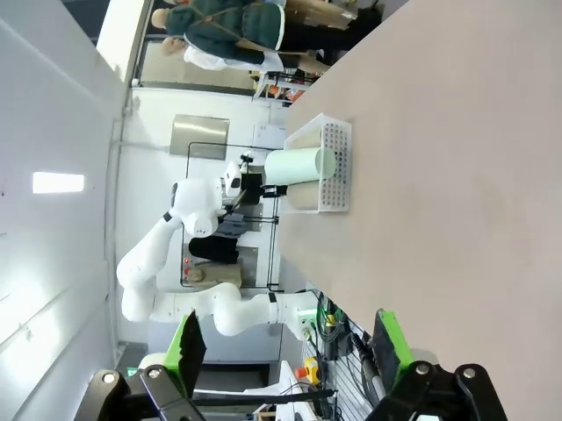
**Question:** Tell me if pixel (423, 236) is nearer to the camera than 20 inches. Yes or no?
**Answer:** yes

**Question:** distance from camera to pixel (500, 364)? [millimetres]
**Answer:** 258 millimetres

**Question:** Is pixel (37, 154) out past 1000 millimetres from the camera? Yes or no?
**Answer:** yes

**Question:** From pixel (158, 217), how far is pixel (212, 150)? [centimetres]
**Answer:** 114.4 centimetres

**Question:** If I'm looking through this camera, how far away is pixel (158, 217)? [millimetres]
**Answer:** 3989 millimetres

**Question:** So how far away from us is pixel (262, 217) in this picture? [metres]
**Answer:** 4.416 metres

